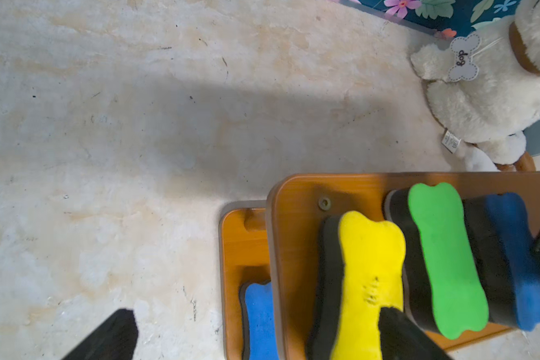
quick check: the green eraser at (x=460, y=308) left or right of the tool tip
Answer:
Right, judging by the image.
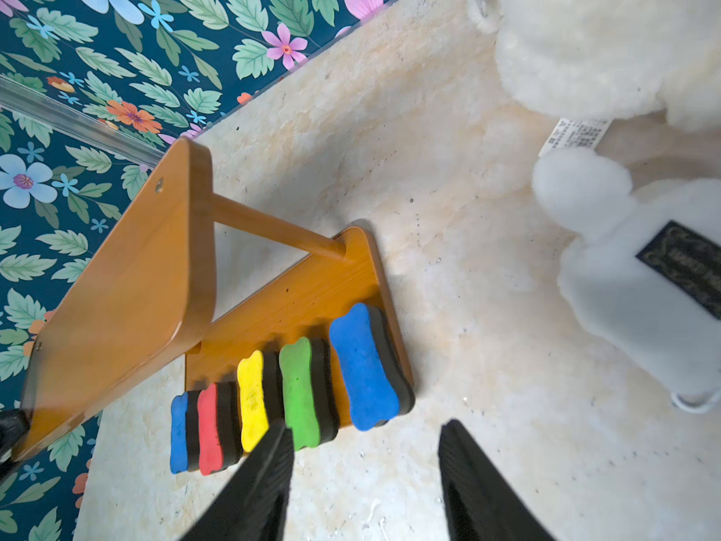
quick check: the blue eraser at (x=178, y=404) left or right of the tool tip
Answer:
Left, judging by the image.
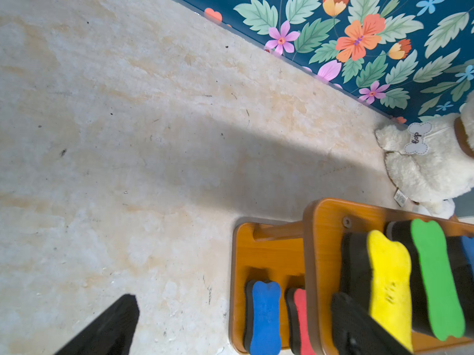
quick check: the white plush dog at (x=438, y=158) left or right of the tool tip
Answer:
Right, judging by the image.
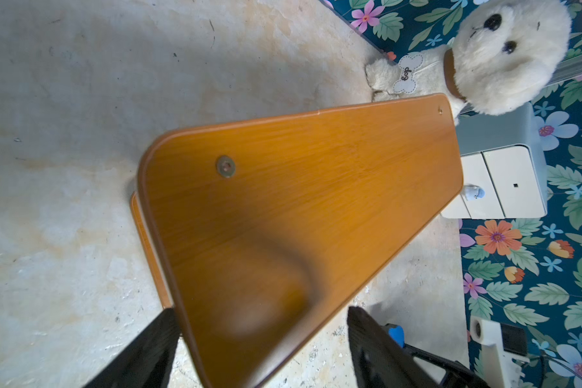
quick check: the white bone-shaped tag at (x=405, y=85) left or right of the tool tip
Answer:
Right, judging by the image.
